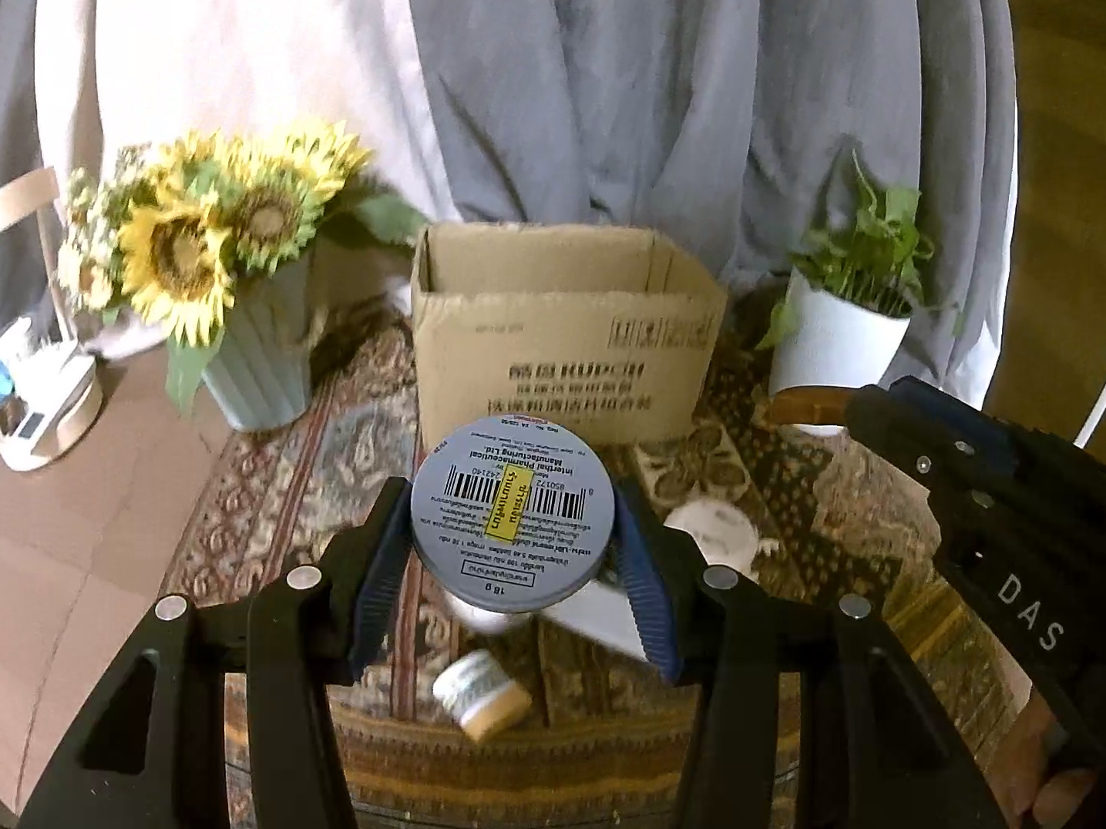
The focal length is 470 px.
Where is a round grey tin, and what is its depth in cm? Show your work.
Location: (514, 503)
Endpoints: (413, 521), (613, 506)
Apparent span = sqrt((613 - 413)^2 + (521 - 506)^2) = 201 px
Physical span: about 4.3 cm
Distance from the camera = focal length * physical span / apparent span = 470 * 4.3 / 201 = 10.1 cm
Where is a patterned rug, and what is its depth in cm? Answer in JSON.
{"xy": [591, 767], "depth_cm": 18.5}
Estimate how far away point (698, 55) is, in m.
0.319
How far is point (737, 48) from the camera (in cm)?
30.3
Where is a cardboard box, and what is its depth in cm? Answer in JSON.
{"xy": [586, 329], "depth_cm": 31.8}
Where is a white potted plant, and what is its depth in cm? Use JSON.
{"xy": [839, 322], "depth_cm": 34.0}
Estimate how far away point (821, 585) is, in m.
0.272
